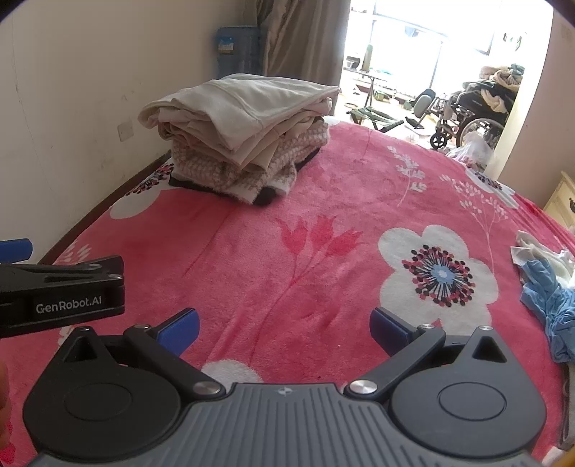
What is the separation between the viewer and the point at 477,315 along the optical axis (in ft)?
1.057

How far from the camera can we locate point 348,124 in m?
0.706

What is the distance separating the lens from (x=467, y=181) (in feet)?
1.914

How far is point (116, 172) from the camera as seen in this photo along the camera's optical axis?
42.20 inches

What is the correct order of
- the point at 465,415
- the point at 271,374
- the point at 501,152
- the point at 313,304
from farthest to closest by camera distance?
the point at 501,152 > the point at 313,304 > the point at 271,374 > the point at 465,415

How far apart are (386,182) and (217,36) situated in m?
1.404

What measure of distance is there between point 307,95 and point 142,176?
1160 mm

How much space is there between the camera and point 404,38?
81.62 inches

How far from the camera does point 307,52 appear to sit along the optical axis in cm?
127.2

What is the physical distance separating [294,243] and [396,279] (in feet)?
0.526

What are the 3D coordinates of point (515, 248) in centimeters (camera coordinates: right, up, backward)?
(51.2, -1.0, -43.3)

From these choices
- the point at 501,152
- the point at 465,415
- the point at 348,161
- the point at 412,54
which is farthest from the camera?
the point at 412,54

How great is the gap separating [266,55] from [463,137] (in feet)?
4.870

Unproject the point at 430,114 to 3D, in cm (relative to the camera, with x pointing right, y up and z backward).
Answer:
(127.3, 116.0, -191.6)

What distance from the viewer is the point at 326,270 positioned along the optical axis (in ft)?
1.186

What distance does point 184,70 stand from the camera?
3.821ft

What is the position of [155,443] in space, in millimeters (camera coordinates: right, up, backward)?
(-25, -37, -34)

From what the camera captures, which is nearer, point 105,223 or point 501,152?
point 105,223

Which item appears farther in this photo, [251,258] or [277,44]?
[277,44]

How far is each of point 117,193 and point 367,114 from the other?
58.74 inches

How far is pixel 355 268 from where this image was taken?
1.208 feet

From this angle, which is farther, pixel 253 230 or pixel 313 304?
pixel 253 230

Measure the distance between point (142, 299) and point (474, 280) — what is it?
20.19 inches
